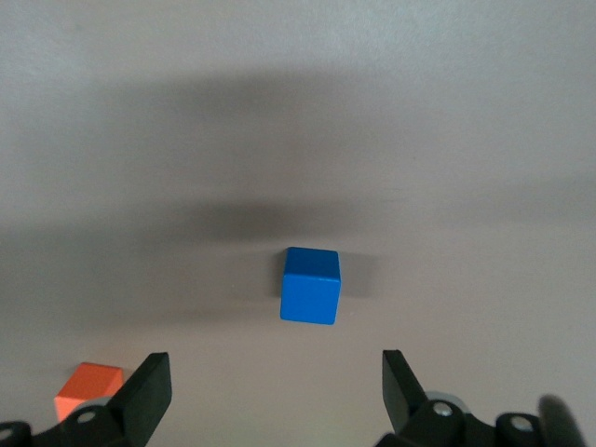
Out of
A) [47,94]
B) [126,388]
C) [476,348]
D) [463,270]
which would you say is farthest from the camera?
[476,348]

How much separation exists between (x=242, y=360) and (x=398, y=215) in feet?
0.804

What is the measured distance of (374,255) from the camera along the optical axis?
0.350m

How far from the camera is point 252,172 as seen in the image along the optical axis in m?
0.321

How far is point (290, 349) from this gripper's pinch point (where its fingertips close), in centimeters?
25.6

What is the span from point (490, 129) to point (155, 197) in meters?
0.300

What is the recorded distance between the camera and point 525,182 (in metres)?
0.311

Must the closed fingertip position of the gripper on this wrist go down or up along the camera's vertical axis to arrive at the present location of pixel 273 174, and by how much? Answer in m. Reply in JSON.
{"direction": "up", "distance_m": 0.104}

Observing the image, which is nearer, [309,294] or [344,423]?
[309,294]

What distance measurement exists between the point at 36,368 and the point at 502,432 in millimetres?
530

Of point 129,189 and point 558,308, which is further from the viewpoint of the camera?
point 558,308

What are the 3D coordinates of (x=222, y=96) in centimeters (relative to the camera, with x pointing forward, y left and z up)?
(29.5, 6.4, 10.5)

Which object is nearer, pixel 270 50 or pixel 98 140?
pixel 270 50

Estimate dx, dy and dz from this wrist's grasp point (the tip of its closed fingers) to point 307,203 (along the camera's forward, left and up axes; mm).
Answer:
(167, -18, 79)

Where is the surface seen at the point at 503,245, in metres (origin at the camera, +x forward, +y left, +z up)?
(0.338, -0.192, -0.019)

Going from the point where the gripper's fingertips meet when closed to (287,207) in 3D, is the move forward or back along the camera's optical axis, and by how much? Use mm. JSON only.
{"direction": "forward", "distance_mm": 170}

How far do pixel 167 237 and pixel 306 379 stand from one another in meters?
0.232

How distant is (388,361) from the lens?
0.139m

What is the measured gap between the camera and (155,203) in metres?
0.339

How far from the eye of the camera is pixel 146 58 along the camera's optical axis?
285mm

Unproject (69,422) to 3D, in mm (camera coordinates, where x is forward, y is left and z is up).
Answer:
(99, 64, -55)

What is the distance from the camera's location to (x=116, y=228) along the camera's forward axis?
353 millimetres

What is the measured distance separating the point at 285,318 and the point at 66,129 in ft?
0.838

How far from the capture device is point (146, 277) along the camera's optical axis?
37.6 cm

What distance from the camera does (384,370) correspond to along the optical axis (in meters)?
0.151

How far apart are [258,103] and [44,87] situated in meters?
0.181

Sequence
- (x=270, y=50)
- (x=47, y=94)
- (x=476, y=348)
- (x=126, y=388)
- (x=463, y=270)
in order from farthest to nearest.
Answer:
(x=476, y=348)
(x=463, y=270)
(x=47, y=94)
(x=270, y=50)
(x=126, y=388)
